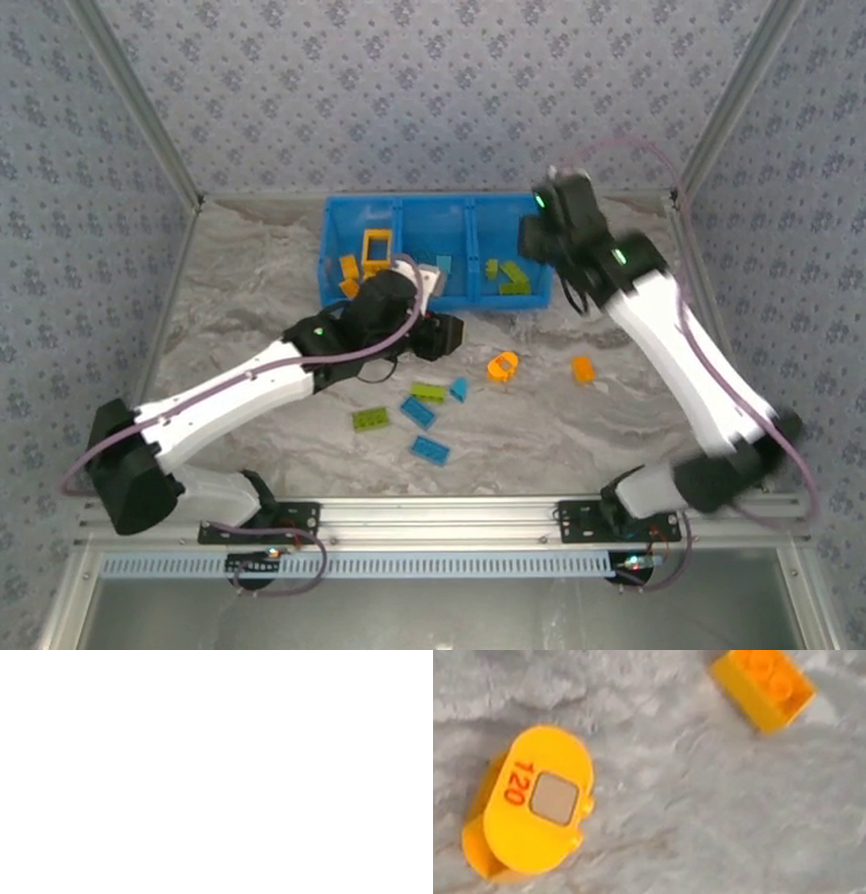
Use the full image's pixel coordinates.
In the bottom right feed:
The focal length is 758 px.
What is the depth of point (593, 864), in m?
0.339
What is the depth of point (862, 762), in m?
0.425
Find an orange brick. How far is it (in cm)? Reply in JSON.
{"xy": [763, 677], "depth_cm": 39.1}
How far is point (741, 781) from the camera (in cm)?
38.7
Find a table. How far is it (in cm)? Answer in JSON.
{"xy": [695, 877], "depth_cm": 35.6}
